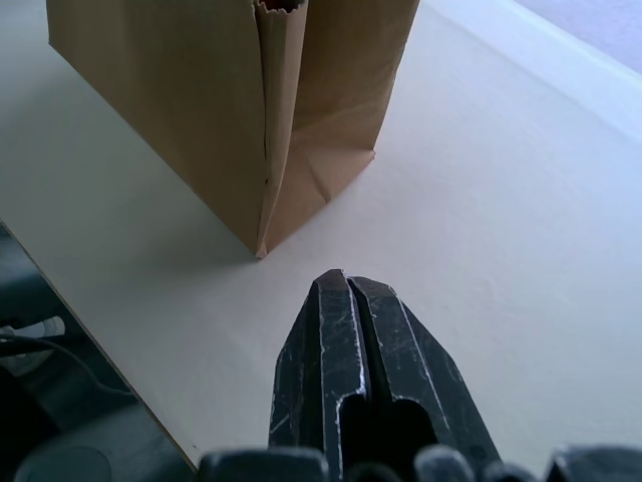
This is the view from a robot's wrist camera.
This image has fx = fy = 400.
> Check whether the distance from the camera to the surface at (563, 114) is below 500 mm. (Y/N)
Y
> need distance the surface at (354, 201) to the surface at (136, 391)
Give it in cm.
roughly 15.5 cm
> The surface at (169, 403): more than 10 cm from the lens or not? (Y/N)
Y
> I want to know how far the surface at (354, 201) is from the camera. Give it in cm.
Its depth is about 24.1 cm.
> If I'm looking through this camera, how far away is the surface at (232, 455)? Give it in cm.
4.8 cm.
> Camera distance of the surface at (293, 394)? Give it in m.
0.061 m or so.
